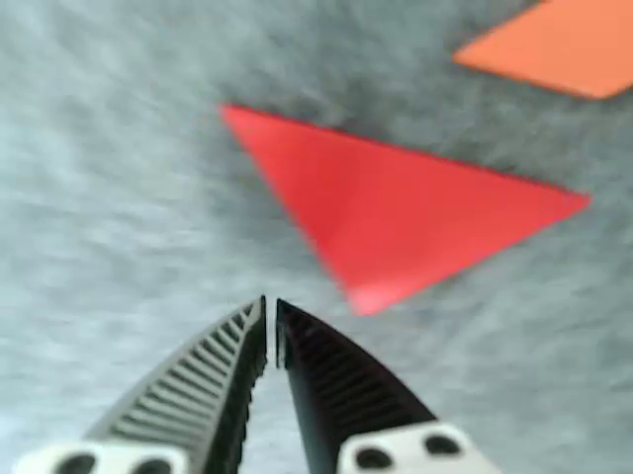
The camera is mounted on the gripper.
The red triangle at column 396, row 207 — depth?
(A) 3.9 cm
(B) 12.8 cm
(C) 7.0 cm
(B) 12.8 cm
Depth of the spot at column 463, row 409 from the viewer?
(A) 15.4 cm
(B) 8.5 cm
(A) 15.4 cm
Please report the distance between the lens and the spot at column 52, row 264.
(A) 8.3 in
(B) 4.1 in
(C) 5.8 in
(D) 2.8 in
(C) 5.8 in
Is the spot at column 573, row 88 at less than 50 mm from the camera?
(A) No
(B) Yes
(A) No
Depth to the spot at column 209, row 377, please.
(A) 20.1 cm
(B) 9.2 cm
(B) 9.2 cm
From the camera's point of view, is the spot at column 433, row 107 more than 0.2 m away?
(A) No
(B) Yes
(A) No
